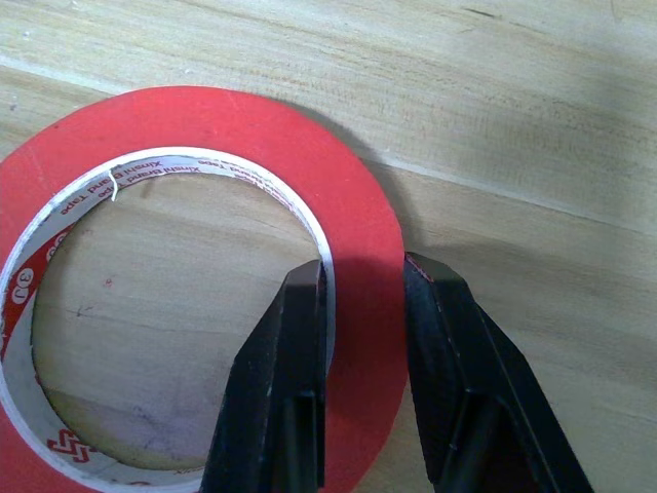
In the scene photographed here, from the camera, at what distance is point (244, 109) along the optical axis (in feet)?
0.333

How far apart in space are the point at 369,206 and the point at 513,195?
0.158ft

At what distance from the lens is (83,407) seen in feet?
0.319

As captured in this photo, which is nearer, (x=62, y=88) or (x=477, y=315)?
(x=477, y=315)

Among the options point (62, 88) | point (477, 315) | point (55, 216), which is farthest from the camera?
point (62, 88)

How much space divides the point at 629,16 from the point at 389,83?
8.3 centimetres

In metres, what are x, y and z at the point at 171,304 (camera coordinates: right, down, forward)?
(-0.039, 0.015, 0.104)

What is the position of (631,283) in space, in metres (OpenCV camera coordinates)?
(0.086, 0.011, 0.112)

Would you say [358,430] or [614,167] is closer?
[358,430]

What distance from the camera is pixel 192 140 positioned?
9.9cm

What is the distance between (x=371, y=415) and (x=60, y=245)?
0.089 m

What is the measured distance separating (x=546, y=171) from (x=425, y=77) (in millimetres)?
46

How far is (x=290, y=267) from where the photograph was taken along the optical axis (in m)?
0.110

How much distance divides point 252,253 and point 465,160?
6.7 cm

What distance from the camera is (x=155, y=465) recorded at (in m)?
0.099

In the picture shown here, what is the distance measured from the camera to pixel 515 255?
0.371 ft

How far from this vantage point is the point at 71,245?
0.347 ft

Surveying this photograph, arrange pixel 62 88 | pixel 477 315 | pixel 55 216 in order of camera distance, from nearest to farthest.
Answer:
pixel 477 315 → pixel 55 216 → pixel 62 88

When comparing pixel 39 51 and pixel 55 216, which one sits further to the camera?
pixel 39 51

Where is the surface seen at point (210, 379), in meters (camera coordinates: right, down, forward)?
(-0.029, 0.035, 0.105)

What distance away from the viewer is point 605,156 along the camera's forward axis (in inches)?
4.75

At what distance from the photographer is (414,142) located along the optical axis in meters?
0.119

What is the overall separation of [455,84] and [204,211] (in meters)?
0.084
